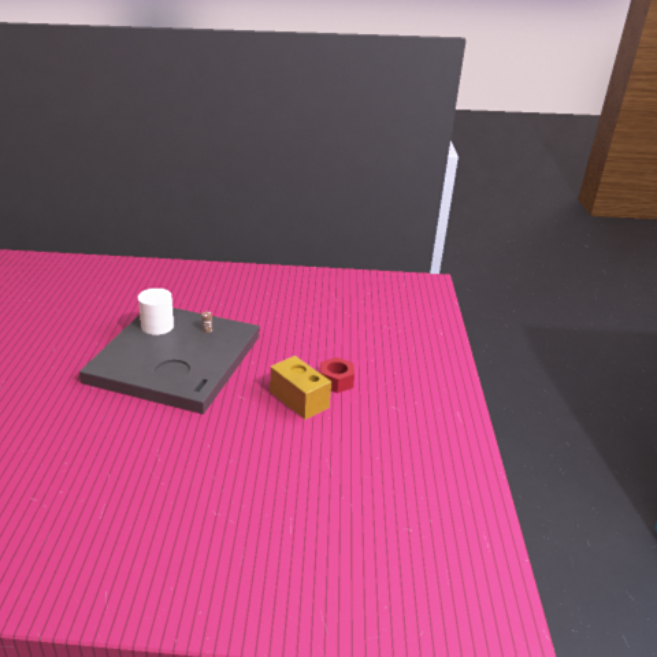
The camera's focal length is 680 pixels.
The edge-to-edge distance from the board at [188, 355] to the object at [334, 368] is 9.8 centimeters.
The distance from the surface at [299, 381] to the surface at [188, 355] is 15.0 centimeters.
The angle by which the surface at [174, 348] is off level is 0 degrees.
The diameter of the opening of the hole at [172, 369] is 4.0 centimeters.
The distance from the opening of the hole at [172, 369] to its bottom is 0.4 centimeters.
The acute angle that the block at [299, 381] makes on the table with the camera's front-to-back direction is 44 degrees.
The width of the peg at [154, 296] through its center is 4.0 centimeters.
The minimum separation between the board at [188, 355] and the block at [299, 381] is 5.3 centimeters.
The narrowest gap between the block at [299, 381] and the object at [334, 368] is 1.6 centimeters.
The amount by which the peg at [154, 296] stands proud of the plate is 4.3 centimeters.
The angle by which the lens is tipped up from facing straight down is 58 degrees.
